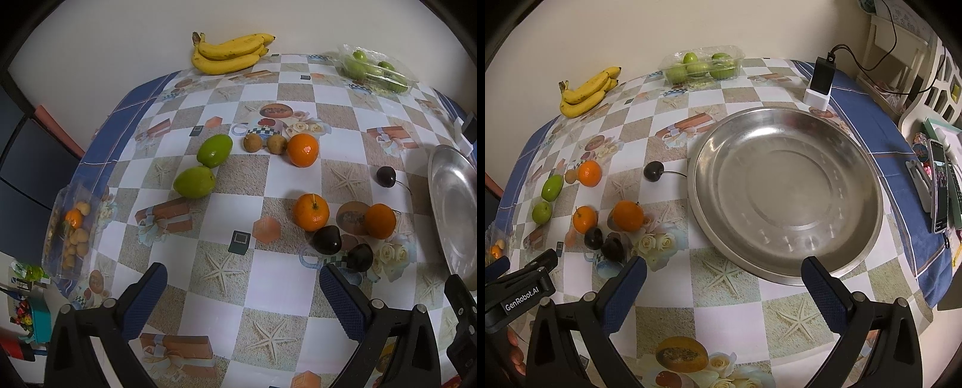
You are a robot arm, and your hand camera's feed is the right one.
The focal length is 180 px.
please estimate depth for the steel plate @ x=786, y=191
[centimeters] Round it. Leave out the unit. 21
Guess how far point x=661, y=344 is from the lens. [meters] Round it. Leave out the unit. 0.14
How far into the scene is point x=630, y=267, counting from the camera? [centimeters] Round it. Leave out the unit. 9
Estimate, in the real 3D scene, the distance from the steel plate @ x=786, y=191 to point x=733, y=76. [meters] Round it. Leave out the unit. 0.30
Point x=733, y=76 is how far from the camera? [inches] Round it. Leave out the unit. 13
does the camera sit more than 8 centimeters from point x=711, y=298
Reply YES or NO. YES
